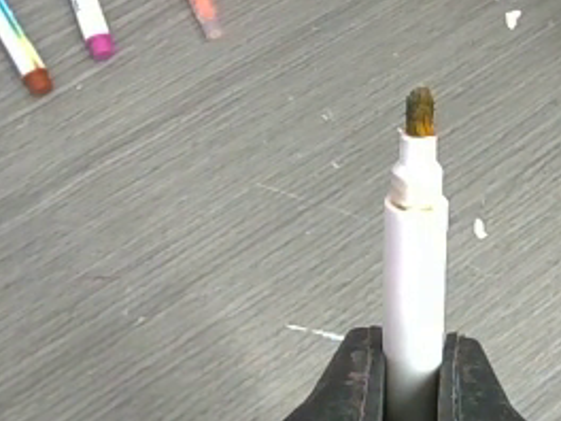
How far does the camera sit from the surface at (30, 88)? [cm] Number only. 35.9
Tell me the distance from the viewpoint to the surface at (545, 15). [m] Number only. 0.398
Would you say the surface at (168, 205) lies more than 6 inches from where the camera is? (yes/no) Yes
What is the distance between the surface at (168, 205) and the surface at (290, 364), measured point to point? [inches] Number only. 3.3
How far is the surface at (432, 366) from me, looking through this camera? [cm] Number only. 12.3
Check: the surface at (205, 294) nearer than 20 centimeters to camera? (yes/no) No
